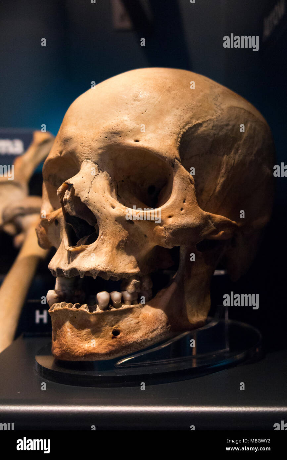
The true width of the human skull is 155 mm.
